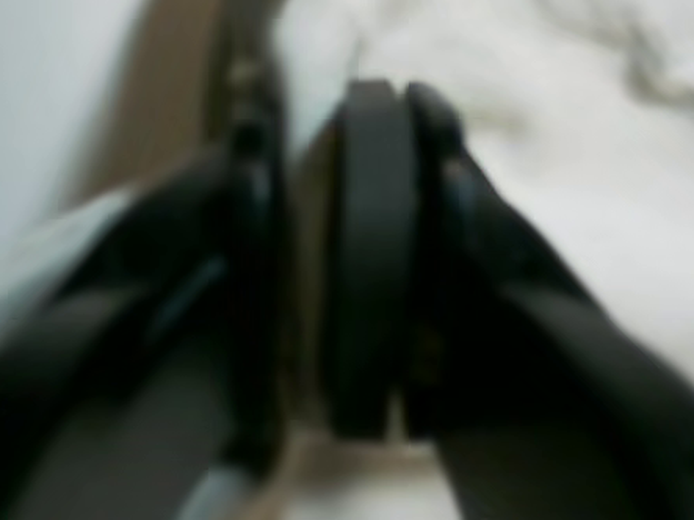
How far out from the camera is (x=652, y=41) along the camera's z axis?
0.527 ft

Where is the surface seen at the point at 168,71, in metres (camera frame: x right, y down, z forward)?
(-0.033, -0.035, 0.152)

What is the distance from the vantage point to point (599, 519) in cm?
6.8

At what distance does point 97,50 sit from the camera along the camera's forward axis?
0.492ft

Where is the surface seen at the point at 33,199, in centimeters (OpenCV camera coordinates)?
(-5.5, -1.1, 14.7)

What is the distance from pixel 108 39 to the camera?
15.0 cm

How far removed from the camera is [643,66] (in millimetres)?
162

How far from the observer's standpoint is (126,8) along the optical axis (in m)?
0.151

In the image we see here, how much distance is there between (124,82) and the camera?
151 millimetres

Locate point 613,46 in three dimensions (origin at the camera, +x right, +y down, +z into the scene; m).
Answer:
(0.051, -0.041, 0.161)

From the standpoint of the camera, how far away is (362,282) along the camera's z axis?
10.0 cm

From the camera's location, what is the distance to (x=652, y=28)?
0.527 feet
